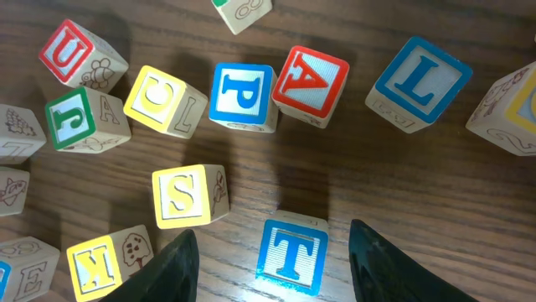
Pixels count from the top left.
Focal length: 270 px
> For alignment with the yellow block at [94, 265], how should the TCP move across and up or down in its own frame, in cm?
9.2 cm to the left / 4.6 cm down
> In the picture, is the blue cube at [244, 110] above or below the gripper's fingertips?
Above
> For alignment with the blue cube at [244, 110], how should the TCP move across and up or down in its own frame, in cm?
1.0 cm to the left / 3.3 cm up
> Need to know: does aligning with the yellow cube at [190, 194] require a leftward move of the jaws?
Yes
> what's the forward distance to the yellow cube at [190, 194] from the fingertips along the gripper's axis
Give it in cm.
4.3 cm
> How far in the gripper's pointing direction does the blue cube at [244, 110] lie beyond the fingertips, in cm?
5.9 cm
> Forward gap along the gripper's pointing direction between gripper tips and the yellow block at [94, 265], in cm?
3.4 cm
